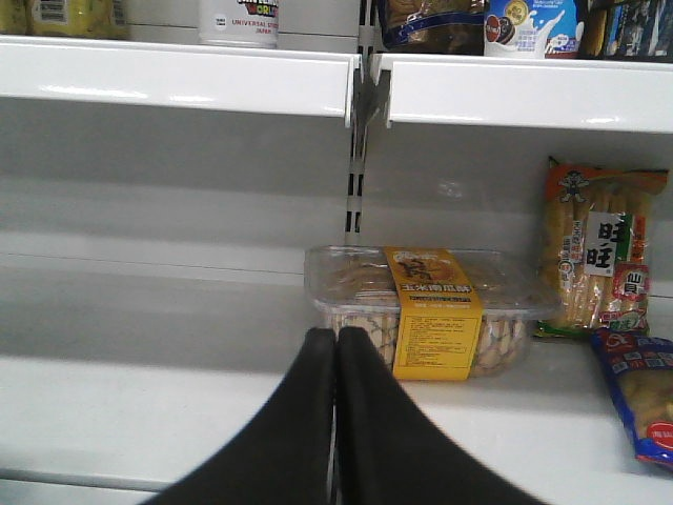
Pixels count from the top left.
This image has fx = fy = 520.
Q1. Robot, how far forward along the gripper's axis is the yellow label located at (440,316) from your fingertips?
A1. The yellow label located at (440,316) lies ahead of the gripper tips, along the gripper axis, by 0.297 meters.

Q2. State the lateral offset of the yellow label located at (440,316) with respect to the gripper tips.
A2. The lateral offset of the yellow label located at (440,316) from the gripper fingertips is 0.093 meters to the right.

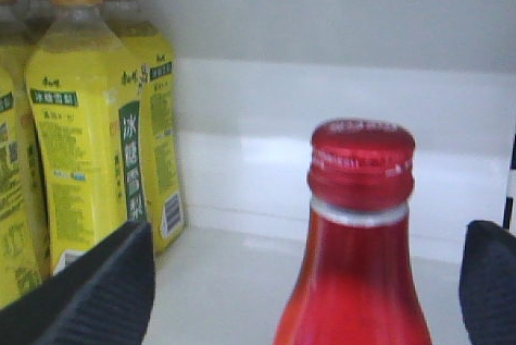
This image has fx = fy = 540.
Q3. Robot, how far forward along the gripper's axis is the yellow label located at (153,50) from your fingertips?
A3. The yellow label located at (153,50) lies ahead of the gripper tips, along the gripper axis, by 0.303 meters.

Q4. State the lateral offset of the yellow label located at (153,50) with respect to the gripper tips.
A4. The lateral offset of the yellow label located at (153,50) from the gripper fingertips is 0.116 meters to the left.

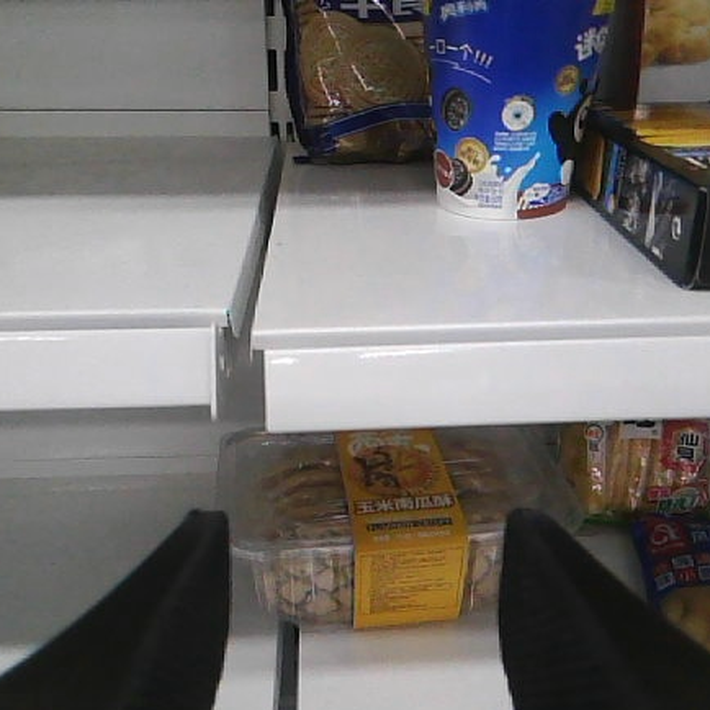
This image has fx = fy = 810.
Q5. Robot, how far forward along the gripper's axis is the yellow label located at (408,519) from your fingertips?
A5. The yellow label located at (408,519) lies ahead of the gripper tips, along the gripper axis, by 0.339 meters.

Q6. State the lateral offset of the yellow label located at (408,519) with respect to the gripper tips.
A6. The lateral offset of the yellow label located at (408,519) from the gripper fingertips is 0.030 meters to the right.

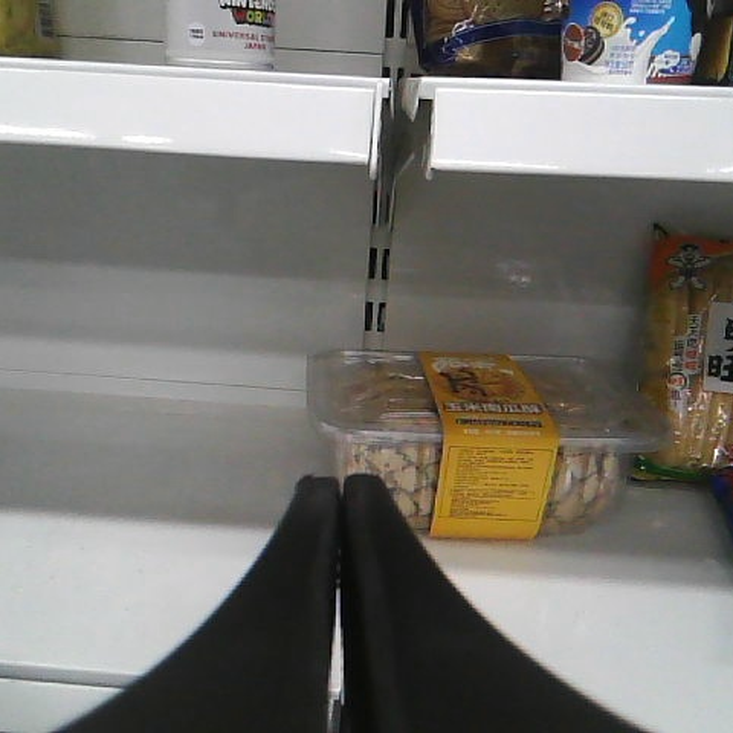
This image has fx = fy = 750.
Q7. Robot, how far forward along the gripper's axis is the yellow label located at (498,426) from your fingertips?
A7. The yellow label located at (498,426) lies ahead of the gripper tips, along the gripper axis, by 0.320 meters.

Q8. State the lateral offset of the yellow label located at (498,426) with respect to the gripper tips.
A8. The lateral offset of the yellow label located at (498,426) from the gripper fingertips is 0.102 meters to the right.

